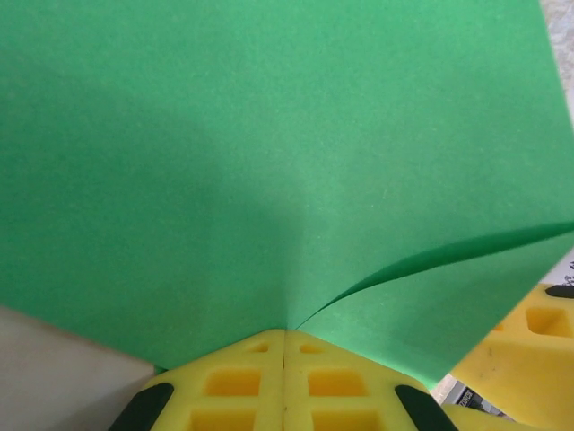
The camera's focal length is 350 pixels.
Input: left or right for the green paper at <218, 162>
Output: Left
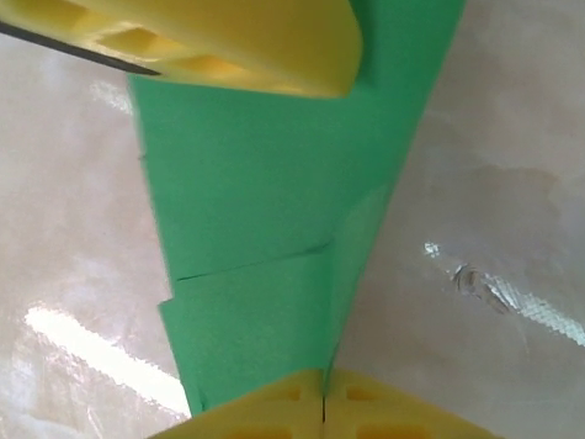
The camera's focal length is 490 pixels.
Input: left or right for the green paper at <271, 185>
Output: Left
